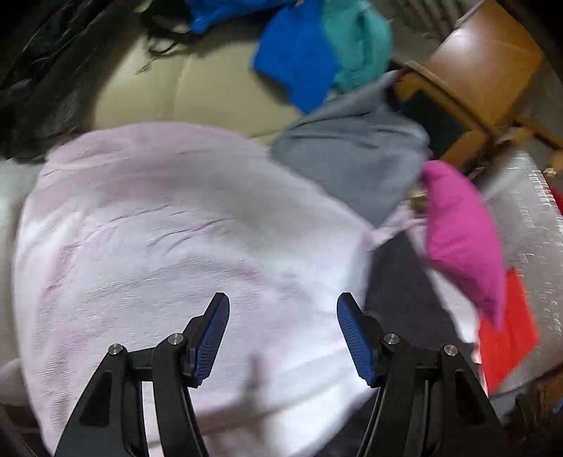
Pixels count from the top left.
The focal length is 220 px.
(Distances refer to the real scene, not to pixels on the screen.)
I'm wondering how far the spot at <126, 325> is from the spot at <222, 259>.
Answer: I'd say 0.091 m.
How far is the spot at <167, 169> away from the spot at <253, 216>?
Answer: Looks like 0.104 m.
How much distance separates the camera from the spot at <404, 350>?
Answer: Approximately 0.063 m.
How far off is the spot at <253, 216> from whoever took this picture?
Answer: It's roughly 0.213 m from the lens.
